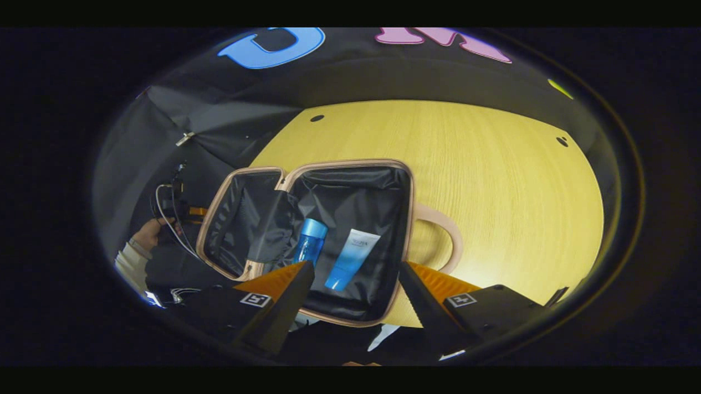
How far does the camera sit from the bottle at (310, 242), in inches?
10.1
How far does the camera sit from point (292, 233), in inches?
11.1
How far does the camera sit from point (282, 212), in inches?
10.4
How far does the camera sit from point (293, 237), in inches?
11.1
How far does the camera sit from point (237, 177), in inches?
13.2
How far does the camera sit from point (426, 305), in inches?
2.8
